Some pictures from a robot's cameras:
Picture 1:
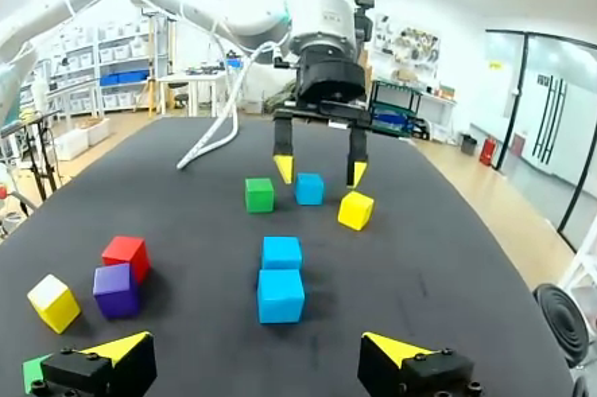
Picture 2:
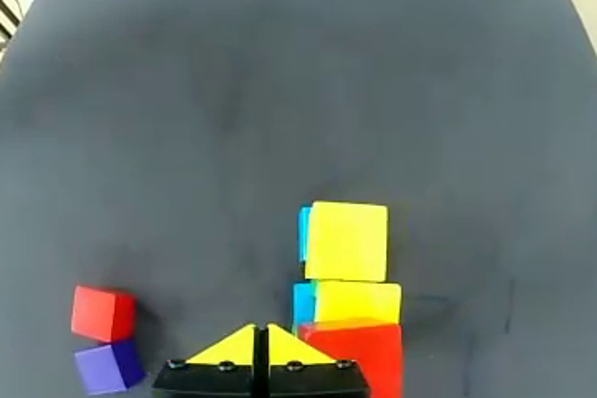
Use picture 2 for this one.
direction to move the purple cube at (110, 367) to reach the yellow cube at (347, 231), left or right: right
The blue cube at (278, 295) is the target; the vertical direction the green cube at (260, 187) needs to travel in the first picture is down.
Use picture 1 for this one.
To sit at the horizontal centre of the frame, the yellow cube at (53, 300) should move right.
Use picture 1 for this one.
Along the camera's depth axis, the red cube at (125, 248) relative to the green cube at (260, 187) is closer.
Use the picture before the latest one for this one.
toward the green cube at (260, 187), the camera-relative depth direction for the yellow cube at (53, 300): farther
